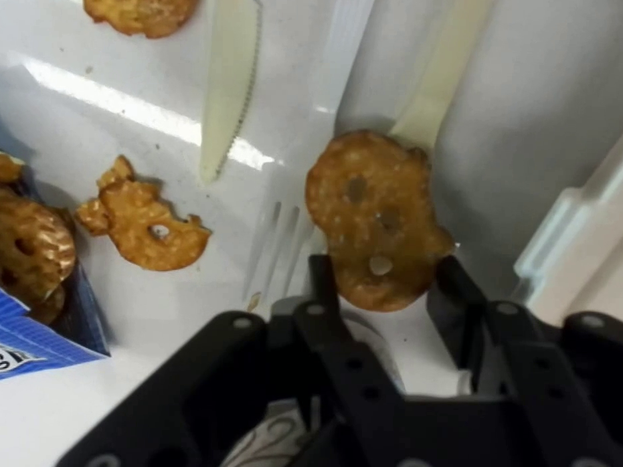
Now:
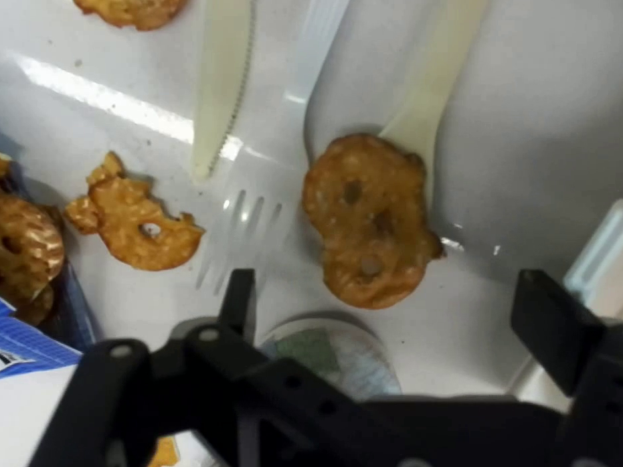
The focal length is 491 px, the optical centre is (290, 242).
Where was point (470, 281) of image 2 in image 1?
hidden
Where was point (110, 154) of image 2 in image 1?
[120, 158]
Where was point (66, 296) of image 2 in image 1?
[77, 296]
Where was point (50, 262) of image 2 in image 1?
[62, 263]
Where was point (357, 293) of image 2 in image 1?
[366, 294]
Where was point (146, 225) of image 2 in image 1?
[155, 226]
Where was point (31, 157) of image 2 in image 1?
[42, 161]
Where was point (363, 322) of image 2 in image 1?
[370, 322]
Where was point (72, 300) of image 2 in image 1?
[82, 300]
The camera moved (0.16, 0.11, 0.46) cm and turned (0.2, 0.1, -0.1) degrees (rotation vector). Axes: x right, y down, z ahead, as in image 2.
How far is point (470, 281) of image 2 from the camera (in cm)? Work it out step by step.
In image 1: hidden, so can't triangulate
Depth: about 18.2 cm
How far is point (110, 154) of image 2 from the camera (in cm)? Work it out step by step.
In image 1: (120, 158)
Lens distortion: small
With the camera's turn undone = (120, 158) rotated by (-0.2, -0.1, 0.1) degrees = (119, 159)
Shift in x = 119 - 110 = 9 px, too small to triangulate
Depth: about 17.6 cm
